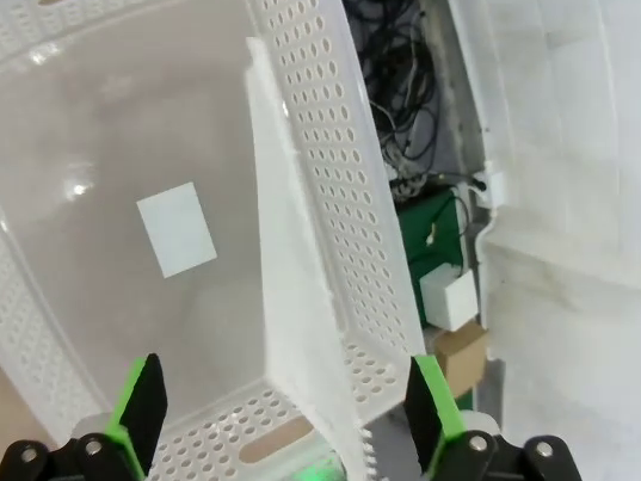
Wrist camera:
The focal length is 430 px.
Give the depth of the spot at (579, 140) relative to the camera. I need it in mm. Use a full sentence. Measured from the camera, the spot at (579, 140) is 1086 mm away.
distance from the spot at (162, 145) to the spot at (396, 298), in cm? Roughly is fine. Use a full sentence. The distance of the spot at (162, 145) from the spot at (396, 298) is about 16 cm.
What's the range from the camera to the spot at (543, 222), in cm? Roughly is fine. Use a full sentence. Relative to the camera, the spot at (543, 222) sits at a depth of 132 cm.
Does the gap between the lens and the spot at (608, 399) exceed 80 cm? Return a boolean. true
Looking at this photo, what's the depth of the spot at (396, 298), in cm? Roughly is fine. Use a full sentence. The camera is separated from the spot at (396, 298) by 26 cm.
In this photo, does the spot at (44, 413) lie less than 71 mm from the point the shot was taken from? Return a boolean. false
